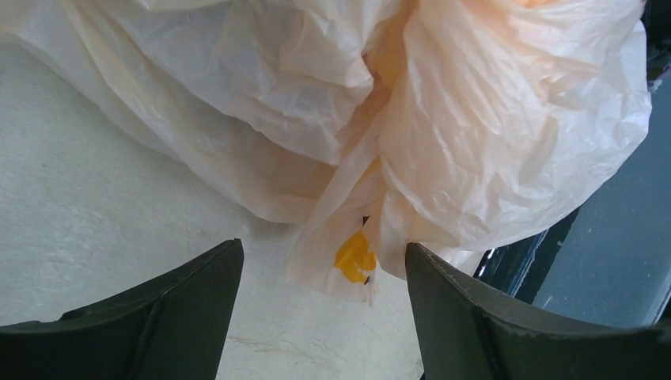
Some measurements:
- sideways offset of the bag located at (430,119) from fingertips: Right: 0.038 m
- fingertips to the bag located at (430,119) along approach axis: 0.014 m
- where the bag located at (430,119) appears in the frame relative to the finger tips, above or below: Above
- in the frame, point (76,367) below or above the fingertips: Below
